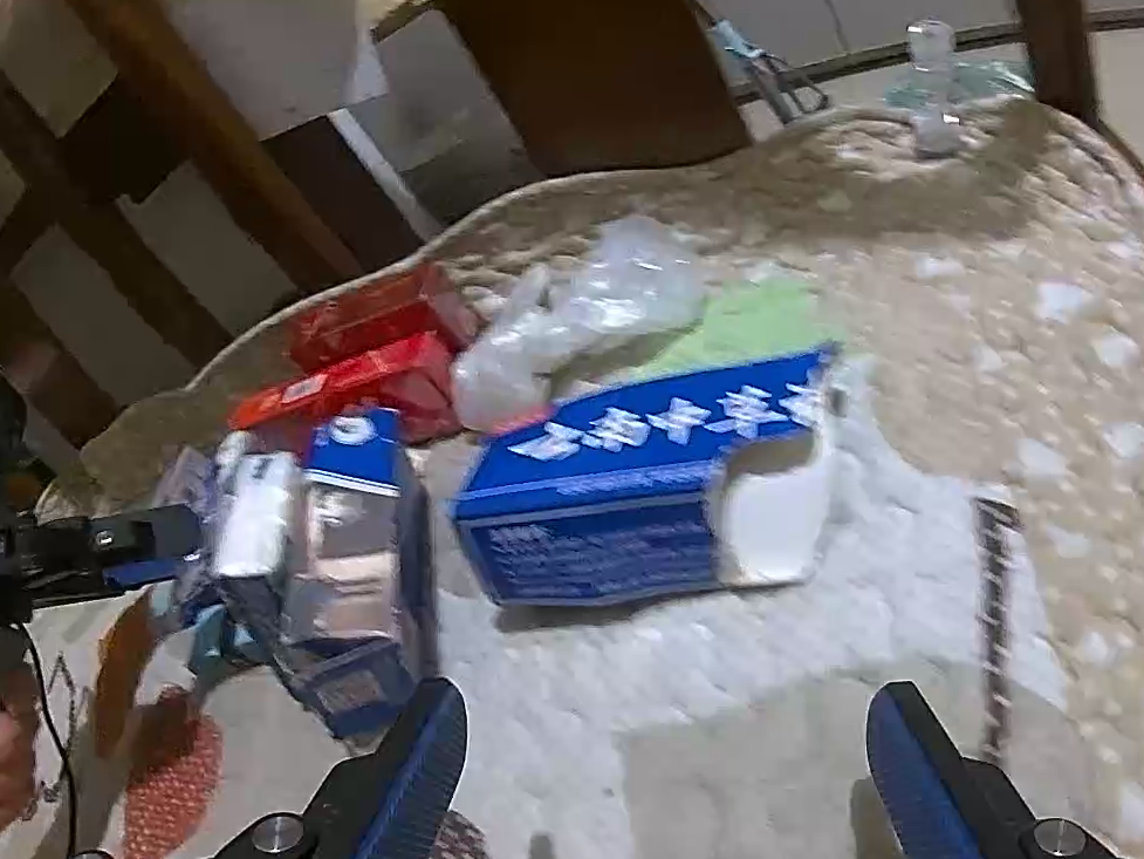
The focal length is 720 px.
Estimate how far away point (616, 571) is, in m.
0.188
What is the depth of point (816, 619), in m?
0.175
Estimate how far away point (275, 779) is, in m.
0.220
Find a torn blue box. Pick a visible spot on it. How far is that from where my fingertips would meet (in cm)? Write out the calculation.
Where the fingertips would meet: pixel (668, 699), depth: about 12.9 cm
Torn blue box: pixel (630, 499), depth: about 17.6 cm
Ahead = object depth - fingertip depth = 17.6 - 12.9 = 4.7 cm
Right of the fingertips: about -0.9 cm
Down from the fingertips: about -3.7 cm
Total distance = sqrt(ahead^2 + right^2 + down^2) = sqrt(4.7^2 + (-0.9)^2 + (-3.7)^2) = 6.0 cm
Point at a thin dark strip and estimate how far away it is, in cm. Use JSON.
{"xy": [994, 617], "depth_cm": 15.4}
